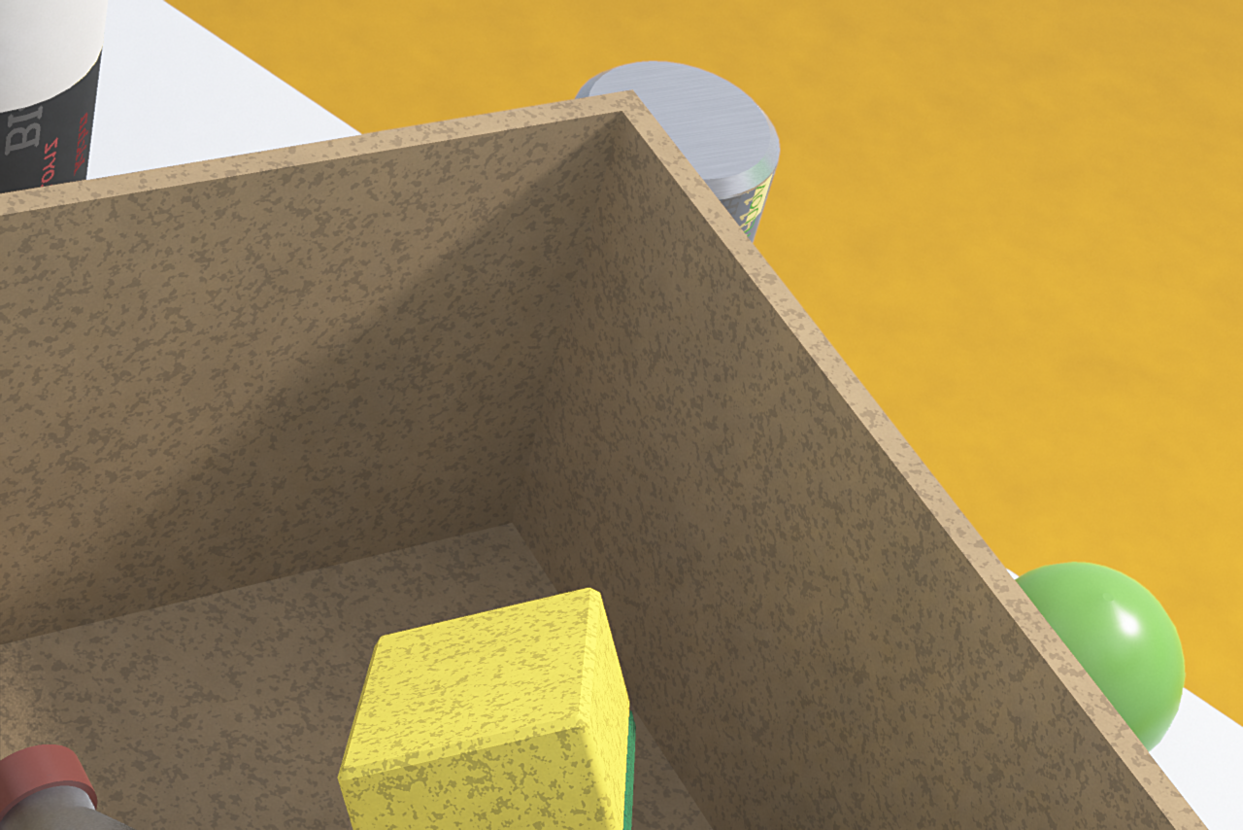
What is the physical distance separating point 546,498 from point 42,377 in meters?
0.187

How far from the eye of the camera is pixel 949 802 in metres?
0.791

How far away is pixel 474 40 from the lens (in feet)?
8.741

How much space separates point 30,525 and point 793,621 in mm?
217

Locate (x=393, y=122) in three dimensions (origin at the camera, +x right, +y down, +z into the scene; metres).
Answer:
(-0.189, -0.243, 2.556)

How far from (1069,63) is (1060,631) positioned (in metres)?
1.983

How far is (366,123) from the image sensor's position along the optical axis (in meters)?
2.547

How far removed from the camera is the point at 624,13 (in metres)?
2.742

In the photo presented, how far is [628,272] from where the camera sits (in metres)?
0.882

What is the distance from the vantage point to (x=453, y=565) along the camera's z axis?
95.9cm

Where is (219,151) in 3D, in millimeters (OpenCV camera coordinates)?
(-142, -93, 1087)

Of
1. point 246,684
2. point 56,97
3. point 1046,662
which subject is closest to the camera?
point 1046,662

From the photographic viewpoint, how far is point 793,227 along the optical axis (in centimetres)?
256.7

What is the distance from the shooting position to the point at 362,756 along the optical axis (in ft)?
2.320

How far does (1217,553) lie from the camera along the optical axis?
7.814ft

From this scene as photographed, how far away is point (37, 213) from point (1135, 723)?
35.7cm

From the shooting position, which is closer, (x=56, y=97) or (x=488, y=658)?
(x=488, y=658)

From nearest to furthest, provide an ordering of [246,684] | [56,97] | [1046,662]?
[1046,662] → [56,97] → [246,684]

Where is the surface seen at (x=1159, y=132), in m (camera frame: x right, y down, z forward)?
(0.487, -0.255, 2.783)

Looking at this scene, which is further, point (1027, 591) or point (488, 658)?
point (1027, 591)

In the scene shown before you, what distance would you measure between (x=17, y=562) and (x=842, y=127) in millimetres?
1870

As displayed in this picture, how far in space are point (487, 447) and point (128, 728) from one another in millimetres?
142
